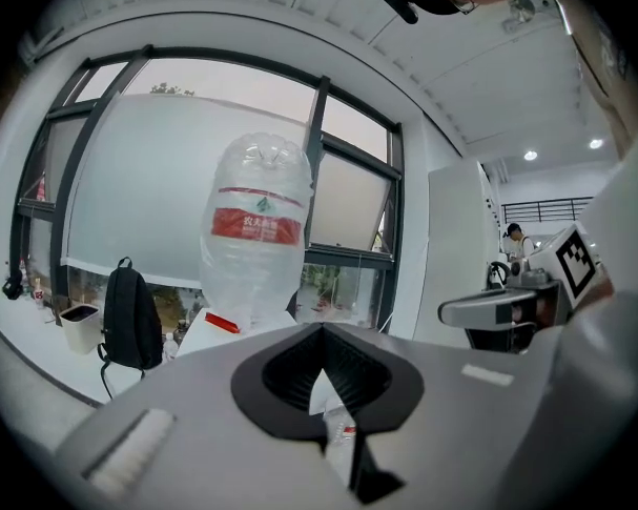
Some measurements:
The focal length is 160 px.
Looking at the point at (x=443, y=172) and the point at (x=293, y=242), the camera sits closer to the point at (x=293, y=242).
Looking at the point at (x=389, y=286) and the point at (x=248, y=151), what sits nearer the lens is the point at (x=248, y=151).
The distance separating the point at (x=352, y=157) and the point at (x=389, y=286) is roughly 45 inches.
